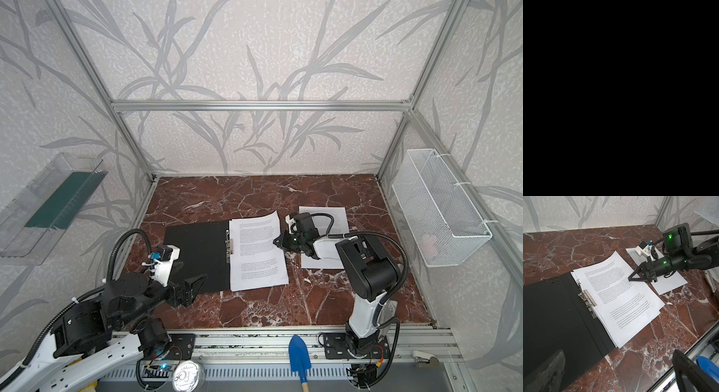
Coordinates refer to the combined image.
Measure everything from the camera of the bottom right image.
### gripper pushed 20 inches where it points... still short of the top sheet near (614,291)? (Y/N)
N

### Horizontal alignment with the files near (651,314) requires moving which way, left or right? Reply in plain English.
The files near (651,314) is positioned to the gripper's right.

### how far till the fingertips are even with the files near (651,314)
Reply in plain English.
Measured along the approach axis, the fingertips are short of the files near (651,314) by 10.5 inches.

### Does the direction the gripper faces take it within 1.8 inches of the top sheet near (614,291)? (Y/N)
N

